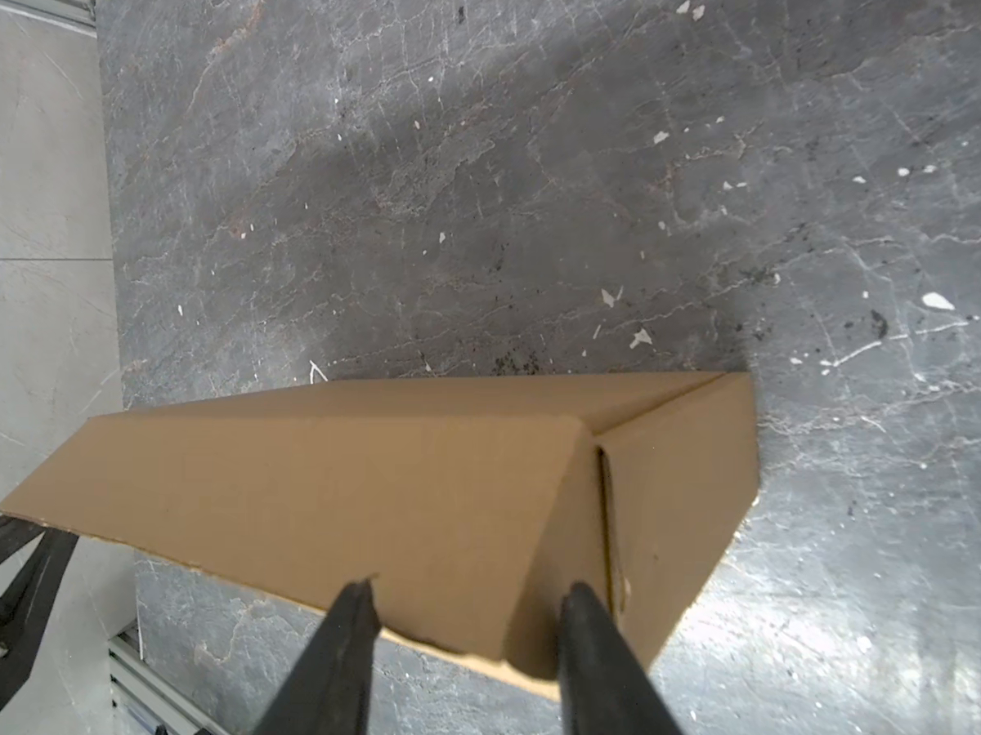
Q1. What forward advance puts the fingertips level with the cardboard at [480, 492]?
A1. 21 mm

